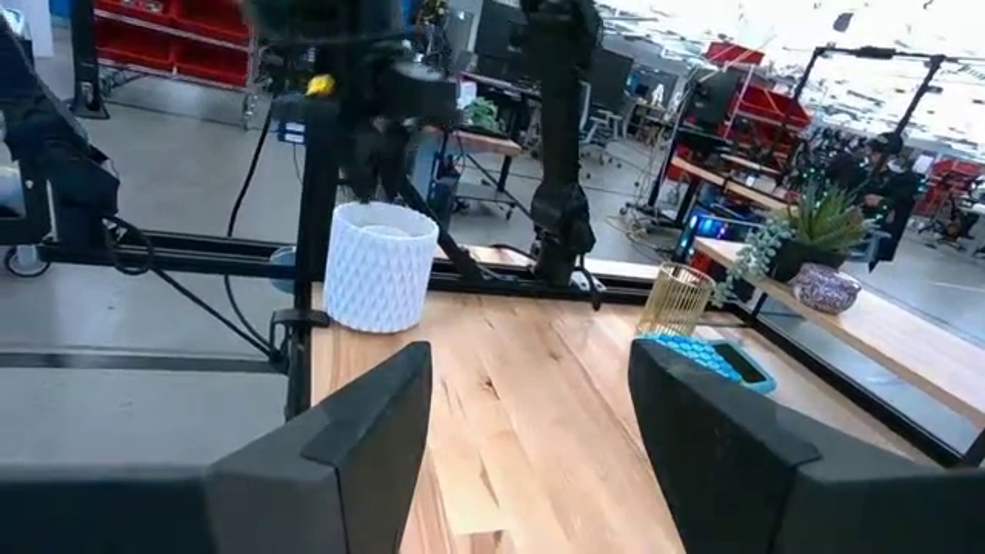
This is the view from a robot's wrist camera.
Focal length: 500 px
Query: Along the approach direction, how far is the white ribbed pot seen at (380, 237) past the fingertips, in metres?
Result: 0.400 metres
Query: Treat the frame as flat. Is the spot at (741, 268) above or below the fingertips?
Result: Above
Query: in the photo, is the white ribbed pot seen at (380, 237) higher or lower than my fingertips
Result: Higher
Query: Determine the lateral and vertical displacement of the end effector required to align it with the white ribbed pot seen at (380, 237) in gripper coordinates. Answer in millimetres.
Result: Left 126 millimetres; down 88 millimetres
